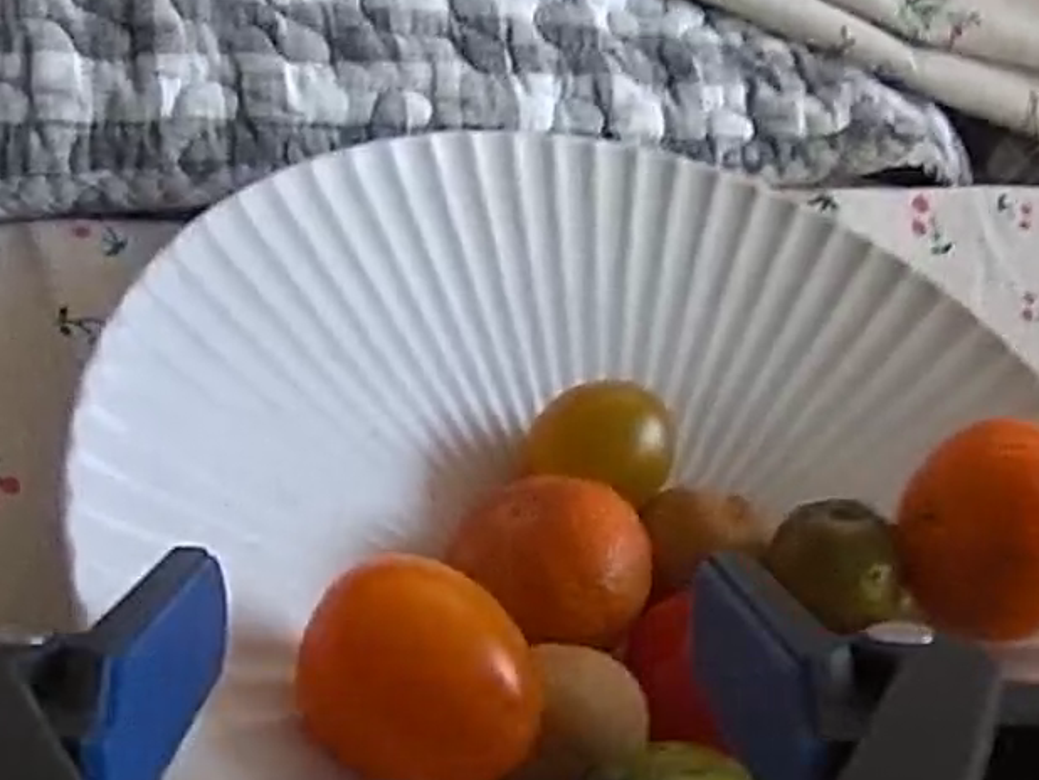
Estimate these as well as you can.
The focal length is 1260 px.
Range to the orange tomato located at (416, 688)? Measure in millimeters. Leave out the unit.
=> 172
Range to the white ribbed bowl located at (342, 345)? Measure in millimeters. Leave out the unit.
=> 244
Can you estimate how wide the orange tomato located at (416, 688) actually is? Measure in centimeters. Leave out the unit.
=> 3.8
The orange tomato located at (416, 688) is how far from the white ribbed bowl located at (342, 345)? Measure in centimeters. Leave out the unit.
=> 8.7
